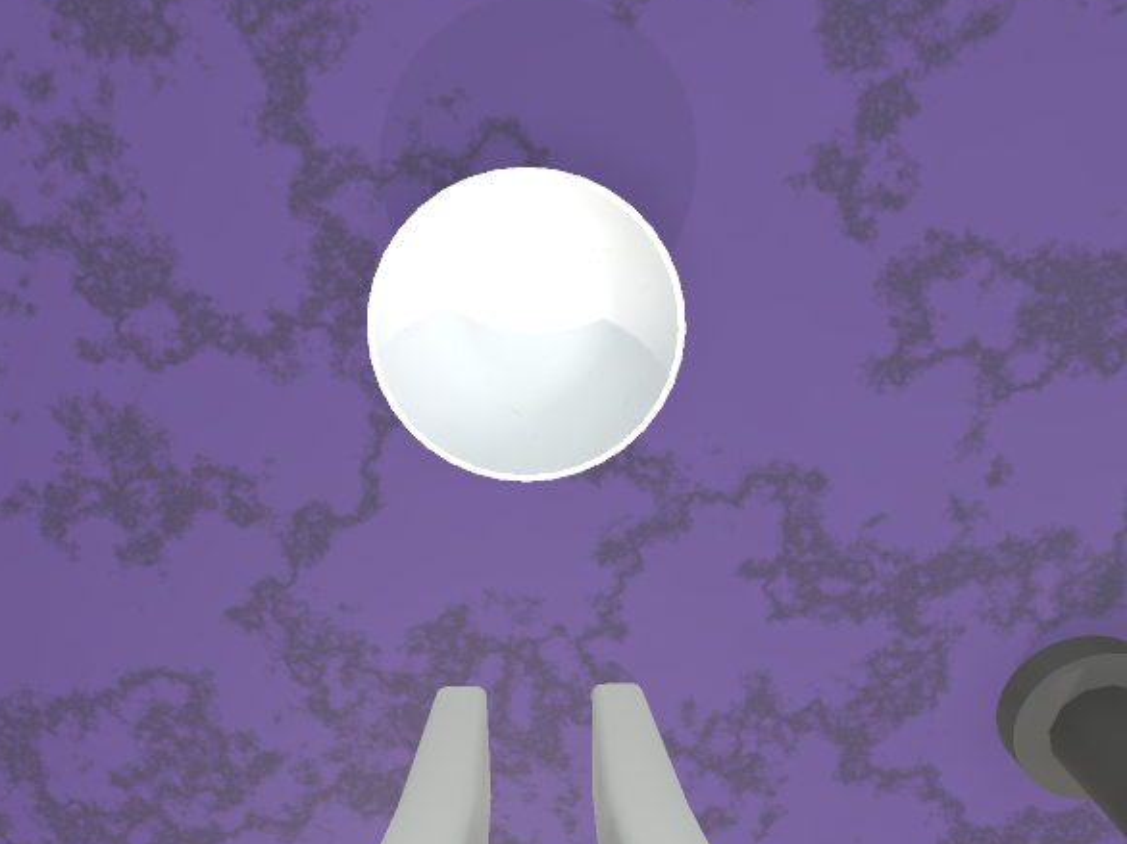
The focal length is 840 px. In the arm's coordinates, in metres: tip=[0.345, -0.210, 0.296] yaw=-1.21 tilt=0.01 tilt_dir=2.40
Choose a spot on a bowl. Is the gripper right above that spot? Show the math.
Bowl: at (525, 323)
Spot straight below the gripper: (532, 312)
Offset right in the image ≈ -0.004 m
Offset up in the image ≈ -0.006 m
Image right, in the arm's axes = (cos(yaw), sin(yaw)) = (cos(-1.21), sin(-1.21)) = (0.353, -0.936)
Image up, in the arm's axes = (-sin(yaw), cos(yaw)) = (0.936, 0.353)
Move = offset right × image right + offset up × image up = -0.004 × (0.353, -0.936) + (-0.006) × (0.936, 0.353) = (-0.007, 0.002) m
Target = tip + move = (0.345, -0.210) + (-0.007, 0.002) = (0.338, -0.208) m
Length of the move = √((-0.007)² + 0.002²) = 0.007 m
Lined up (within 0.02 m)? 0.007 < 0.02, so yes
